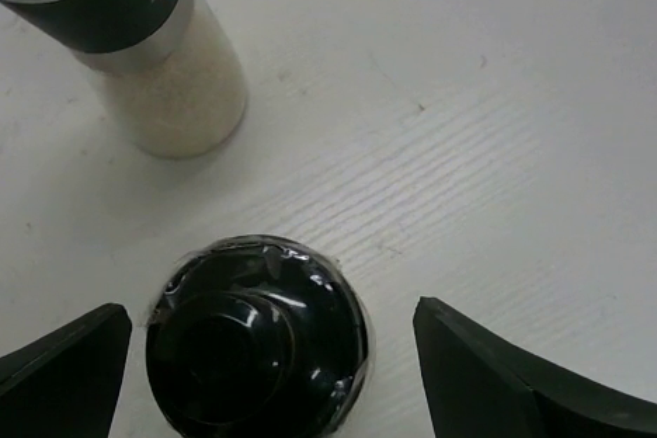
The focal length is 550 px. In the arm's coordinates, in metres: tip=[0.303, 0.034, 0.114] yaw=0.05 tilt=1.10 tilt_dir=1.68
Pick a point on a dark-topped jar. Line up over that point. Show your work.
Dark-topped jar: at (256, 357)
Spot straight below the gripper: (270, 313)
Error right in the image ≈ 0.002 m
Error up in the image ≈ -0.012 m
Image right, in the arm's axes = (cos(yaw), sin(yaw)) = (cos(0.05), sin(0.05)) = (0.999, 0.050)
Image up, in the arm's axes = (-sin(yaw), cos(yaw)) = (-0.050, 0.999)
Move = error right × image right + error up × image up = 0.002 × (0.999, 0.050) + (-0.012) × (-0.050, 0.999) = (0.003, -0.012) m
New position = tip + move = (0.303, 0.034) + (0.003, -0.012) = (0.306, 0.022) m
Distance to move = √(0.003² + (-0.012)²) = 0.012 m
Lined up before the move (within 0.02 m)? 0.012 < 0.02, so yes
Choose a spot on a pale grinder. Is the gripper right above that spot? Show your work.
Pale grinder: at (118, 27)
Spot straight below the gripper: (270, 313)
Error right in the image ≈ -0.042 m
Error up in the image ≈ 0.082 m
Image right, in the arm's axes = (cos(yaw), sin(yaw)) = (cos(0.05), sin(0.05)) = (0.999, 0.050)
Image up, in the arm's axes = (-sin(yaw), cos(yaw)) = (-0.050, 0.999)
Move = error right × image right + error up × image up = -0.042 × (0.999, 0.050) + 0.082 × (-0.050, 0.999) = (-0.046, 0.080) m
New position = tip + move = (0.303, 0.034) + (-0.046, 0.080) = (0.257, 0.114) m
Distance to move = √((-0.046)² + 0.080²) = 0.092 m
Lined up (within 0.02 m)? 0.092 ≥ 0.02, so no
